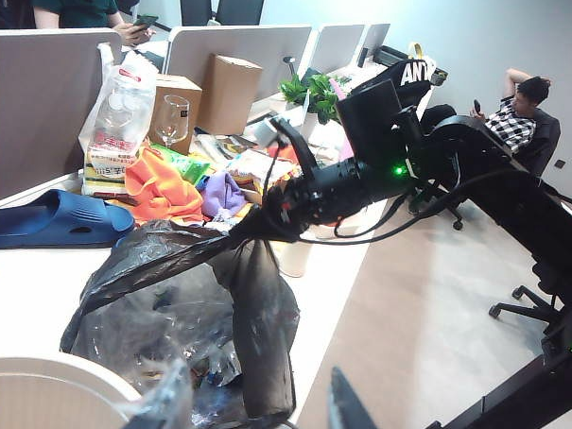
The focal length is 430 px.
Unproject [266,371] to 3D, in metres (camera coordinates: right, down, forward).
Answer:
(-0.023, 0.180, 0.494)

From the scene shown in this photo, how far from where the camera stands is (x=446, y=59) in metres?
4.28

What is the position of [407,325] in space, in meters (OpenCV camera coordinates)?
(0.606, 0.556, 2.138)

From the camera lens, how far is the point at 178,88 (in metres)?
1.08

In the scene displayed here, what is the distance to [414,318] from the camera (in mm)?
2203

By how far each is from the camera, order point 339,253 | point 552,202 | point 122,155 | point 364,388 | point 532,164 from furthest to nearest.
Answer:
point 532,164 → point 364,388 → point 339,253 → point 122,155 → point 552,202

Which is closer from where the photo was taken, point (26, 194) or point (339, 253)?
point (26, 194)

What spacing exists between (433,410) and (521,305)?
4.068ft

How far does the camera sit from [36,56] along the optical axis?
78.1 centimetres

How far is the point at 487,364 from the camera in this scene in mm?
2056

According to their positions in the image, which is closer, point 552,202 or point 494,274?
point 552,202

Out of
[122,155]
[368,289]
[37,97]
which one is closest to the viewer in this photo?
[37,97]

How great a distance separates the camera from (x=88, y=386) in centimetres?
36.7

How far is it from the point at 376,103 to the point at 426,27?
4.44 meters

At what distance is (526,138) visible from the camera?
3094 mm

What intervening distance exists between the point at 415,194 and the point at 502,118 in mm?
3268

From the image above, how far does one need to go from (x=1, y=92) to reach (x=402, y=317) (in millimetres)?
1940

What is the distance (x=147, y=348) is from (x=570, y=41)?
15.310 ft

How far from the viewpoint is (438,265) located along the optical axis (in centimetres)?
276.3

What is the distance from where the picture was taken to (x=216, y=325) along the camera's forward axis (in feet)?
1.92

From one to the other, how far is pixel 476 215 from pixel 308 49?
215.5cm

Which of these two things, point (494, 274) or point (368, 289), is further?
point (494, 274)

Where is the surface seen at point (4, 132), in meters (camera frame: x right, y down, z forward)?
(-0.509, -0.148, 0.794)
